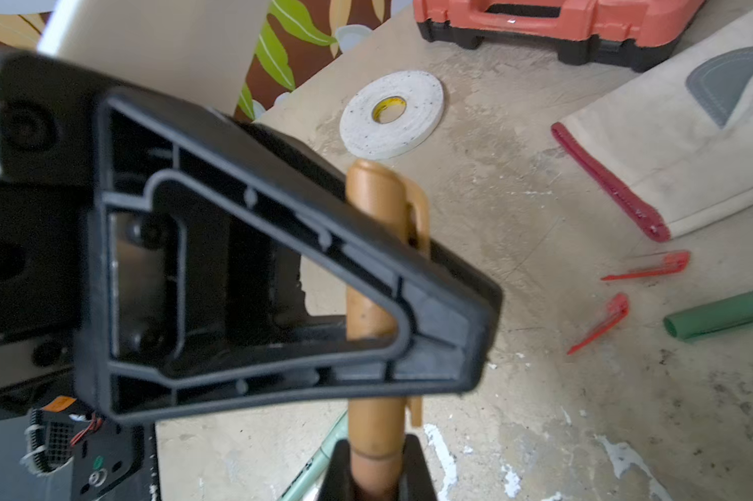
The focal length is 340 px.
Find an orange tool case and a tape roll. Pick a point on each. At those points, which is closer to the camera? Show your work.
Orange tool case: at (564, 1), depth ≈ 32.0 cm
Tape roll: at (417, 107), depth ≈ 37.0 cm
Comparison: 32.0 < 37.0
Answer: orange tool case
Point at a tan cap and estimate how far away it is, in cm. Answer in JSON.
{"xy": [375, 195], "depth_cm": 6.3}
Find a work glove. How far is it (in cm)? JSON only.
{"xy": [748, 139], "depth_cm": 23.1}
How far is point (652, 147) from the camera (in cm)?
25.7
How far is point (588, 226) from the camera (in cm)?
25.7
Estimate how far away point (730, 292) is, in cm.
20.9
